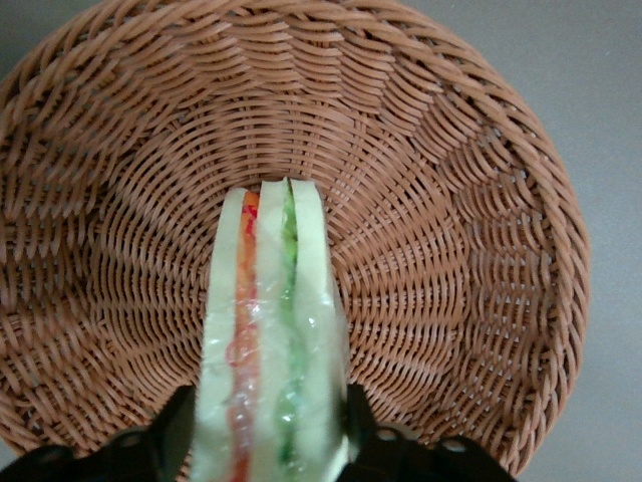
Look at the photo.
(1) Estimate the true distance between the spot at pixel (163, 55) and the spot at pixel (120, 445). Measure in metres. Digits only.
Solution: 0.148
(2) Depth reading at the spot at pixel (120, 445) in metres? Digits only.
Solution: 0.105
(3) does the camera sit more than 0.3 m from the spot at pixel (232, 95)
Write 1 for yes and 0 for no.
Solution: 0
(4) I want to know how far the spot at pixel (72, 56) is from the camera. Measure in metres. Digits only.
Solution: 0.150
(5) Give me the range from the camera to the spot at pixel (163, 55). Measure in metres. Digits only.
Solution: 0.164
